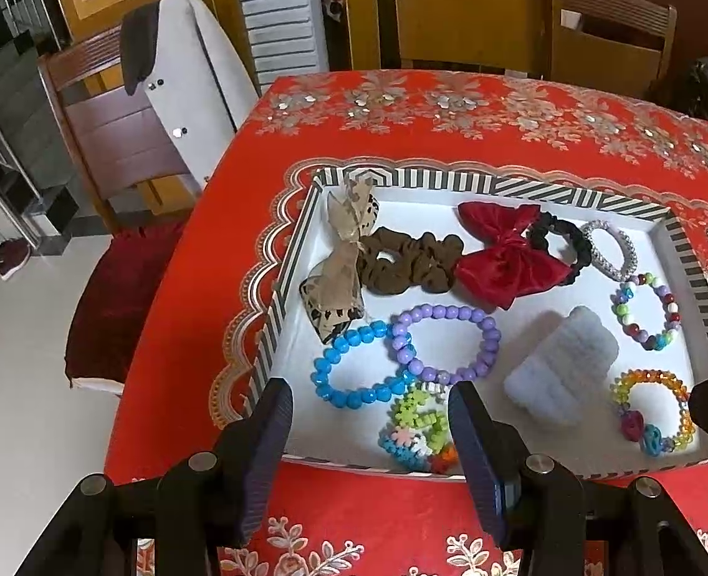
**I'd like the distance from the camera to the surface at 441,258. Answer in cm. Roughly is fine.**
26

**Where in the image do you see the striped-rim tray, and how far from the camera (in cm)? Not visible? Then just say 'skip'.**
505,185, 29 centimetres

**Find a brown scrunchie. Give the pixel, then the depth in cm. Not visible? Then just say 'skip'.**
411,263, 27 centimetres

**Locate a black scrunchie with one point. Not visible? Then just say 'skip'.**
558,241

